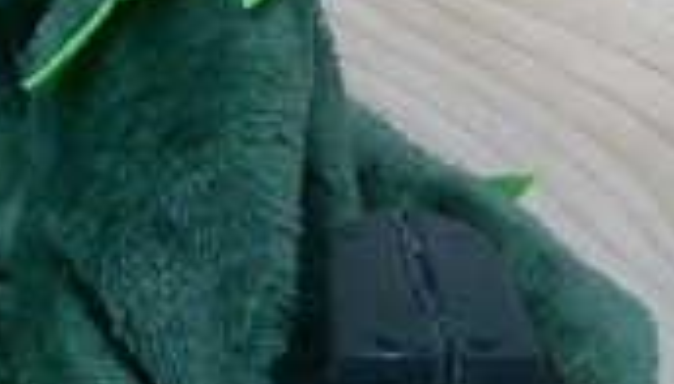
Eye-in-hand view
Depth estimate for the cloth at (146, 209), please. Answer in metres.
0.098 m.
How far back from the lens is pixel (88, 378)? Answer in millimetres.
About 98 mm.
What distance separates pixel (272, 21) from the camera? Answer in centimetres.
Depth: 9.9 cm.
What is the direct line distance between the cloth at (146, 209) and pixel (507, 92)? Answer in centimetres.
13.0 cm
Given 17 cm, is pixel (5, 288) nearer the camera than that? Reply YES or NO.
YES
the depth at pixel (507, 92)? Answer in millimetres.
It's roughly 209 mm from the lens.
